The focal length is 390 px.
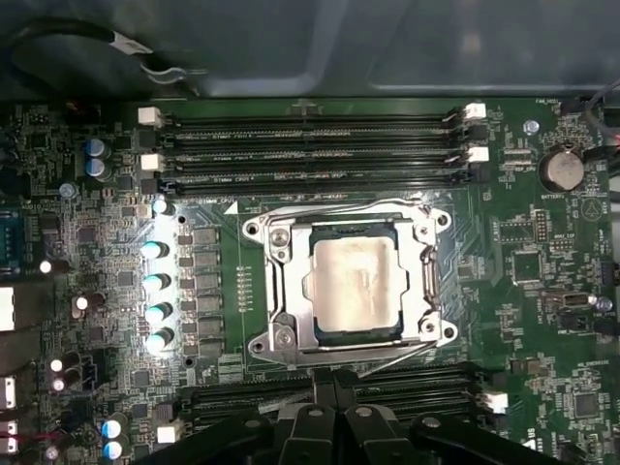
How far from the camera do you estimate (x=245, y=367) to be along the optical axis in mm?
180

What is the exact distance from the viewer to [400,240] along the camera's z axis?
183 millimetres

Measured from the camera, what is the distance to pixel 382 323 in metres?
0.180

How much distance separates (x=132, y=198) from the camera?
0.176 meters

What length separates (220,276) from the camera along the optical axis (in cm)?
17.9

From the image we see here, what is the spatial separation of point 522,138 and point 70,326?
240 millimetres

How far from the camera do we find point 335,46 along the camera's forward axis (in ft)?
0.477

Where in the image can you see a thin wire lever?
(398,359)

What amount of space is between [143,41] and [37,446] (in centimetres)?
17.2

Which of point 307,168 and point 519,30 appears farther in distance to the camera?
point 307,168

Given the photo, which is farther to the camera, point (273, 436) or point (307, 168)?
point (307, 168)

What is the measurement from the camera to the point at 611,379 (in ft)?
0.658

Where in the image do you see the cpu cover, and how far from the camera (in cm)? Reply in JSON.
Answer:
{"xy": [283, 292], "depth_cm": 17.9}

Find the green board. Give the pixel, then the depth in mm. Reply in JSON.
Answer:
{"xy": [523, 292], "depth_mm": 197}

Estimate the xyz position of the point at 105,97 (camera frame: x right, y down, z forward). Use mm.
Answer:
(-93, -64, 175)

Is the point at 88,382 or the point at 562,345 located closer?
the point at 88,382

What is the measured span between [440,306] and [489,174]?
6.6 cm

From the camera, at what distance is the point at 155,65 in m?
0.155

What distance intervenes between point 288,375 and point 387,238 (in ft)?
0.261

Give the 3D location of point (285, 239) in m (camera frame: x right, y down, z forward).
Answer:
(-0.010, 0.001, 0.178)
